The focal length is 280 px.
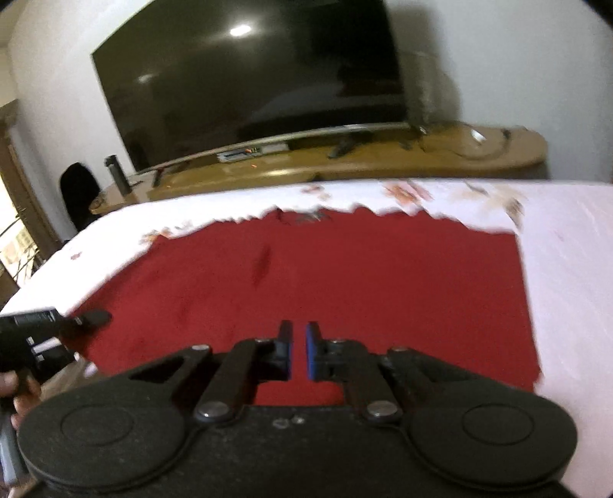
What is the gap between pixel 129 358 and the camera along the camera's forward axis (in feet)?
0.751

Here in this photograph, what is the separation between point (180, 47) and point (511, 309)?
1.093 metres

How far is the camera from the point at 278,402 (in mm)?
172

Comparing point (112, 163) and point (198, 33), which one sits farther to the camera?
point (112, 163)

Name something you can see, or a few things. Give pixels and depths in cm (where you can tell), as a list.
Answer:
- white flowered bedsheet (567, 268)
- large dark TV (249, 84): 76.3 cm
- long wooden stand (345, 165): 70.7 cm
- red cloth (383, 276): 23.7 cm
- dark bottle (117, 174): 106.2 cm

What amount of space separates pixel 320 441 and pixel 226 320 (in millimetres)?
208

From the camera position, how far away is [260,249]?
0.315 metres

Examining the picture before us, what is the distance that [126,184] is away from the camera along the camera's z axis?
1120mm

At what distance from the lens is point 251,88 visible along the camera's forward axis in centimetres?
77.1

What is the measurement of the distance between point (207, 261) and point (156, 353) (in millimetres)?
130

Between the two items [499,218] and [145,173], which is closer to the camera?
[499,218]

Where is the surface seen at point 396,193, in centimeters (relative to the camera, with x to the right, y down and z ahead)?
(13.0, -8.7, 36.2)

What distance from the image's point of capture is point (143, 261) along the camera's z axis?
367 millimetres

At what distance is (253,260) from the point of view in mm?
304

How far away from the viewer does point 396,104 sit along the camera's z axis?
67.7cm

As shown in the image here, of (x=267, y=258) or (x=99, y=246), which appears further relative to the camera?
(x=99, y=246)

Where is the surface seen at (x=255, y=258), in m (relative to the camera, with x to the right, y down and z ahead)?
(-0.048, 0.000, 0.304)

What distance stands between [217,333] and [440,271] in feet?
0.655
